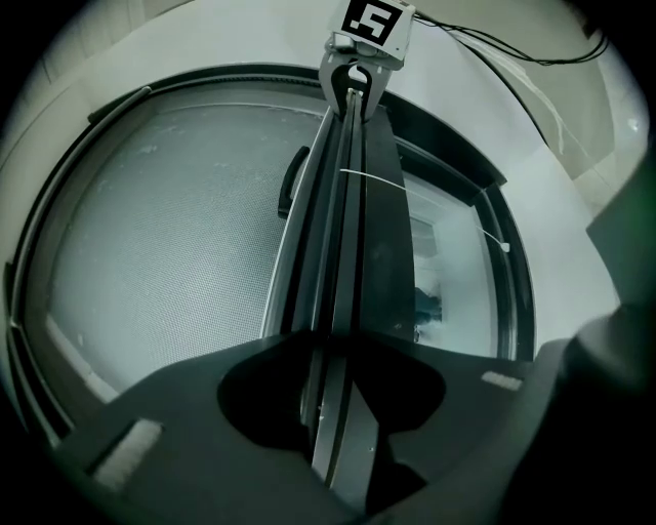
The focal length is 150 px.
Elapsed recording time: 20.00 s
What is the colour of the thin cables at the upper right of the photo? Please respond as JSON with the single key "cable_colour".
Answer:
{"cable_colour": "black"}
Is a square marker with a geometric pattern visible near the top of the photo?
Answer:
Yes, it is visible.
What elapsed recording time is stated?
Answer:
The stated elapsed recording time is 20.00 s.
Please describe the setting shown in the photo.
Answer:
The setting appears to be a dark-framed window with a fine mesh panel on the left, surrounded by pale surfaces.
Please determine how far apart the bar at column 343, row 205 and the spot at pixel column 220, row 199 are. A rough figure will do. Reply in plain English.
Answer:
The estimated distance from the spot at pixel column 220, row 199 to the bar at column 343, row 205 is 20 centimeters.
